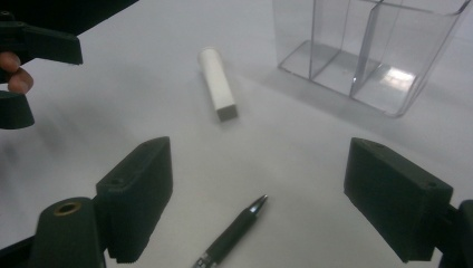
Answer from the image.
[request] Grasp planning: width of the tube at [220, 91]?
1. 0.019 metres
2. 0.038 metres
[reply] 1.
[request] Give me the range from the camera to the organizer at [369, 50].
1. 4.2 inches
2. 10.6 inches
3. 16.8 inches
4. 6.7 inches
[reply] 4.
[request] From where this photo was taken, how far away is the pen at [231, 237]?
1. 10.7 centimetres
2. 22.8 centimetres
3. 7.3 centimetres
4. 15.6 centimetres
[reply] 4.
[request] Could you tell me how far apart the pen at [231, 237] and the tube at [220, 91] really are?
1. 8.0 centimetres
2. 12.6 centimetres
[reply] 2.
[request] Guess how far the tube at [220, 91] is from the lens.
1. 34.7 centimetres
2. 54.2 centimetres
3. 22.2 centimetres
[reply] 3.
